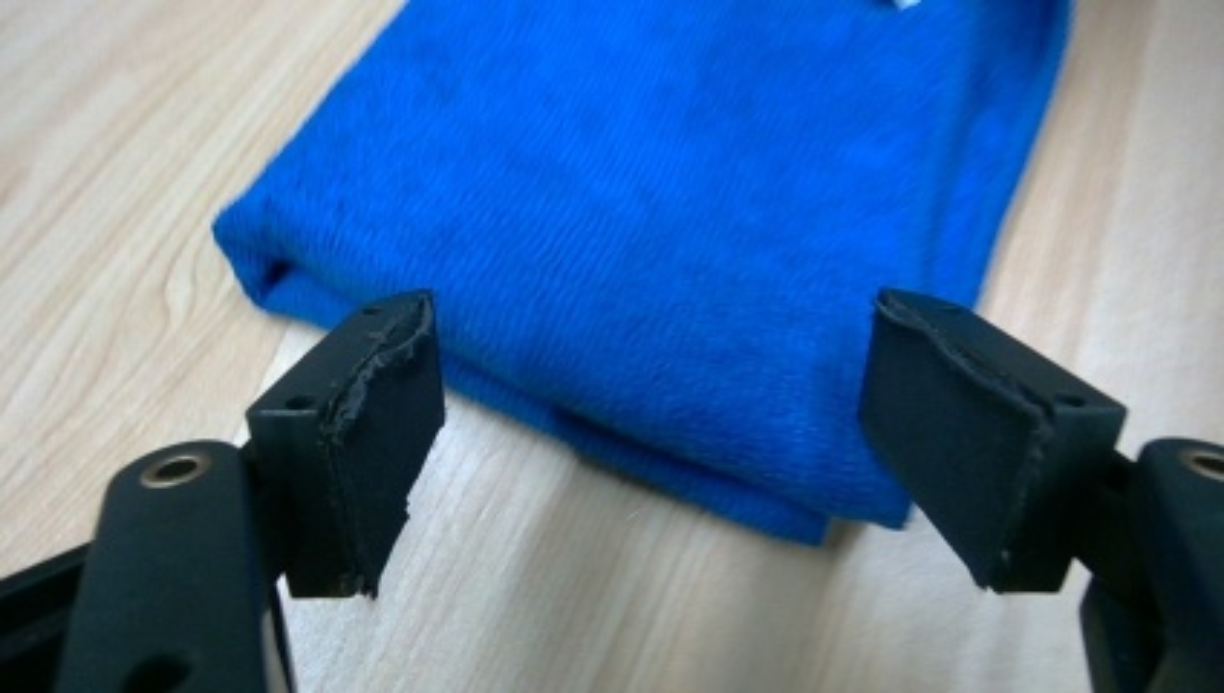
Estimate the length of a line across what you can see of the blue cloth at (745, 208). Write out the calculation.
True size ~ 15.9 cm
Opposite edges: (347, 73), (976, 287)
Size in the image = sqrt((976 - 347)**2 + (287 - 73)**2) = 664 px
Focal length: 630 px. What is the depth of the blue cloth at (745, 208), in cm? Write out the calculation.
Distance from the camera = focal length * true size / size in the image = 630 * 15.9 / 664 = 15.1 cm
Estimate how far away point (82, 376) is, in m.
0.150
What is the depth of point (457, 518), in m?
0.126
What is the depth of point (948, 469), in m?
0.079
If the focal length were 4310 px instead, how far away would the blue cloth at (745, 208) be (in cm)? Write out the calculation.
Distance from the camera = focal length * true size / size in the image = 4310 * 15.9 / 664 = 103.2 cm
